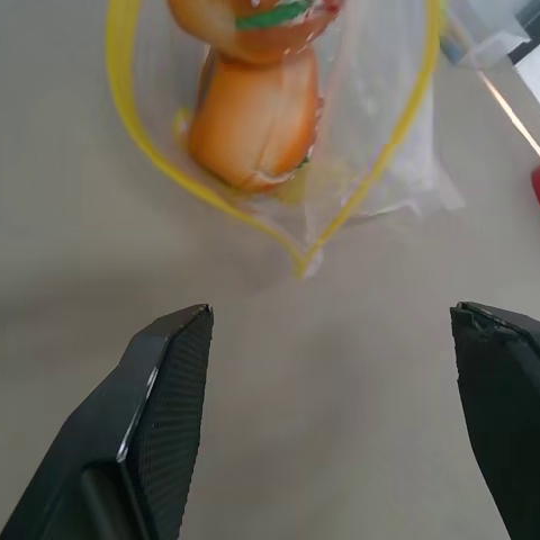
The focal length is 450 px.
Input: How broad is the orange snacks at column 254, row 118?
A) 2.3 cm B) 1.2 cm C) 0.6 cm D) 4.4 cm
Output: D)
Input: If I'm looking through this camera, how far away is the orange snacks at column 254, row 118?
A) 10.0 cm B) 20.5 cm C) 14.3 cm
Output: C)
